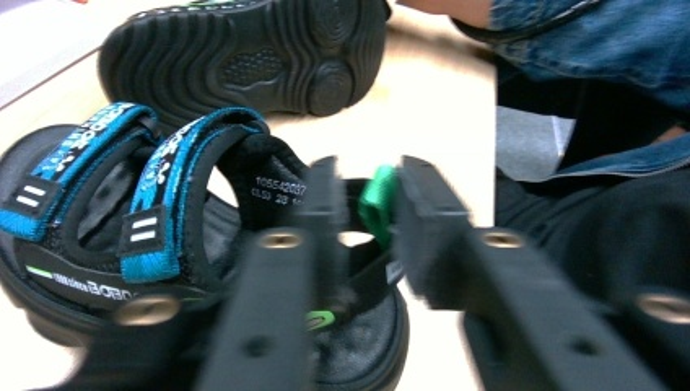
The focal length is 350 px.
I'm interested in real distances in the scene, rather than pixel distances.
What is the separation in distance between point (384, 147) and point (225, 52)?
0.120 metres

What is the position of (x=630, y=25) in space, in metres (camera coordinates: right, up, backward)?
(0.226, 0.135, -0.278)

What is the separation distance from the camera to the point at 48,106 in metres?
0.219

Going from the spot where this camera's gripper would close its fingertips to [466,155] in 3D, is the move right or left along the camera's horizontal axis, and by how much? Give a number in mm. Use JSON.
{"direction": "right", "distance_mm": 86}

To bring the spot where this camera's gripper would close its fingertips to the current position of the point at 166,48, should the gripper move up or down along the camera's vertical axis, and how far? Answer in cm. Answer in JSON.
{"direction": "up", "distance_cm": 6.8}

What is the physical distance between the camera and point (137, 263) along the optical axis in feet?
0.296

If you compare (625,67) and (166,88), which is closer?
(166,88)

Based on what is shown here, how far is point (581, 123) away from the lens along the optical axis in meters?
0.359

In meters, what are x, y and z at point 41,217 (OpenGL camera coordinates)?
(-0.090, -0.006, -0.104)

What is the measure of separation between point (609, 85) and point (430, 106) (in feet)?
0.576

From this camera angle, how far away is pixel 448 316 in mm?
182

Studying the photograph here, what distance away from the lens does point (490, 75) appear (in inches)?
13.82

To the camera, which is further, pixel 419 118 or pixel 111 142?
pixel 419 118

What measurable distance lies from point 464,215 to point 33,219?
0.125 m

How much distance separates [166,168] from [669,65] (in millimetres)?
368

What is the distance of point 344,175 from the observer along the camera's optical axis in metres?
0.229

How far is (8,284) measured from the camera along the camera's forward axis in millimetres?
109

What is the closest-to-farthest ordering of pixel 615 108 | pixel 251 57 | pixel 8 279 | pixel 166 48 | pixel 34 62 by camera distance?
1. pixel 8 279
2. pixel 166 48
3. pixel 251 57
4. pixel 34 62
5. pixel 615 108

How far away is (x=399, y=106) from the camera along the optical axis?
0.946 ft

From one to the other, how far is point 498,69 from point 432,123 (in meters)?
0.144

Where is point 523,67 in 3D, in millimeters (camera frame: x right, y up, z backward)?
(170, 123, -336)

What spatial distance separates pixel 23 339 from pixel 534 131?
1411 mm

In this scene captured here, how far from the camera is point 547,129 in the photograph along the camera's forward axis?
1.279 metres

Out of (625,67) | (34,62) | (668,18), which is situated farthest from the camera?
(625,67)

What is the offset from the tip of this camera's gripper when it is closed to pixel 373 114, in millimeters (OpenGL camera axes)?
(17, 58, -168)

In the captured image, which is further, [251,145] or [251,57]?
[251,57]

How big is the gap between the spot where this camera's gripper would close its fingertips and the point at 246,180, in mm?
60
